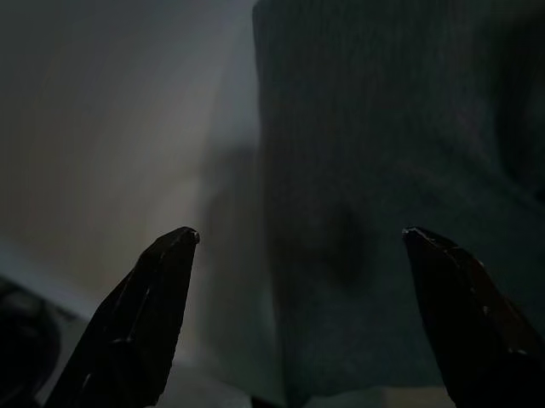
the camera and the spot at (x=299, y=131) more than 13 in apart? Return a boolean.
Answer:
False
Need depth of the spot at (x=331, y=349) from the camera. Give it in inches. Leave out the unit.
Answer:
7.1
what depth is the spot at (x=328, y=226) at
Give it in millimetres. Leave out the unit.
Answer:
170
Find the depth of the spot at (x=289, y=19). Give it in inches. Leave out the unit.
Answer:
6.7
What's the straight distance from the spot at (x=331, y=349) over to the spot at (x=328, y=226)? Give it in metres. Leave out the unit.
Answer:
0.067
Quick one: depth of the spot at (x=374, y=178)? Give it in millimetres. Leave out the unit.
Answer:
165
